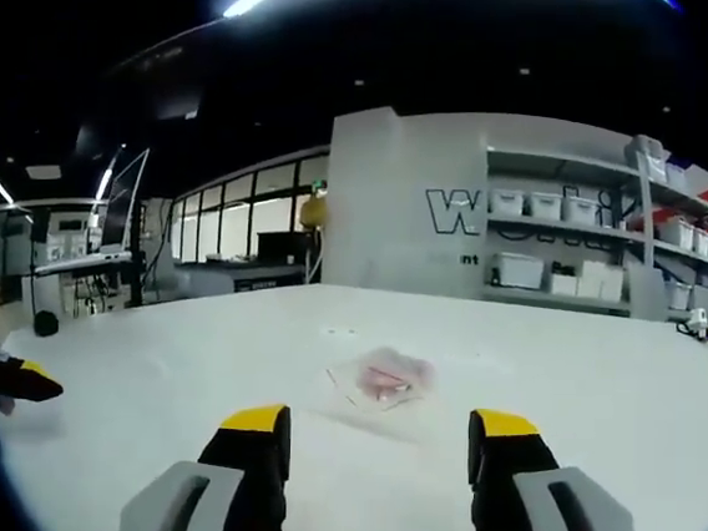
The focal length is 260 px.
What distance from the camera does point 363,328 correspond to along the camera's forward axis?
18.60 inches

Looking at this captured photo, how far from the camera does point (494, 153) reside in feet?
6.04

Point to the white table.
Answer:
[606, 404]

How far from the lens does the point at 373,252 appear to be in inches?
112.75

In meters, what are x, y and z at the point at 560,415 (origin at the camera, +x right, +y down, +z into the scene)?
(0.190, 0.135, 0.156)

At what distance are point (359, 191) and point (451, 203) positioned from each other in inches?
39.81

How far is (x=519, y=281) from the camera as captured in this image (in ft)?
6.33

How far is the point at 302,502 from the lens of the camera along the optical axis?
0.323 ft

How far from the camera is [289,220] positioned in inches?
158.83

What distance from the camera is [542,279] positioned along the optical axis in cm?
202.3

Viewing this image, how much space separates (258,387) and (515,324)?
0.54 metres

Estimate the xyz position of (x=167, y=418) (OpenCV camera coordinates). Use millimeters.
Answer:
(-162, 122, 152)

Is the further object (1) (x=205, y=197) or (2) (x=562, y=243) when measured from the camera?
(1) (x=205, y=197)

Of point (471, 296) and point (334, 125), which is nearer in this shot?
point (471, 296)

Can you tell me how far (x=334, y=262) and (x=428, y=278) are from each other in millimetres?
1064

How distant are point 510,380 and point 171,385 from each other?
0.38 metres

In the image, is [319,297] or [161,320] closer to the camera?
[161,320]

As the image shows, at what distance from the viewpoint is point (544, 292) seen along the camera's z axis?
5.683 feet
